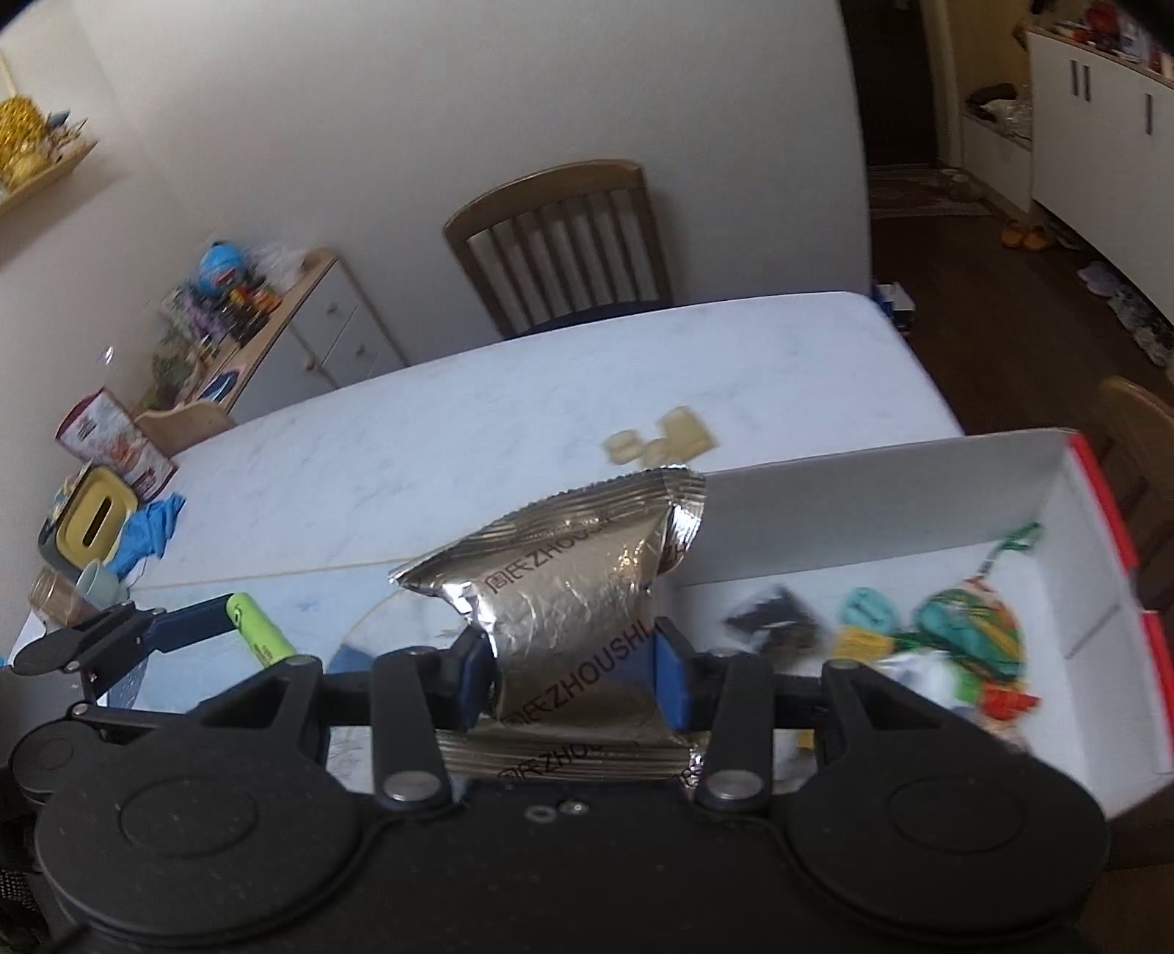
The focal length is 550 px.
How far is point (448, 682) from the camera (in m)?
0.095
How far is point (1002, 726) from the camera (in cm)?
21.2
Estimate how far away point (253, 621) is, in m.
0.205
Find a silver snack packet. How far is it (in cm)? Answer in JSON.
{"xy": [556, 577], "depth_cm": 12.7}
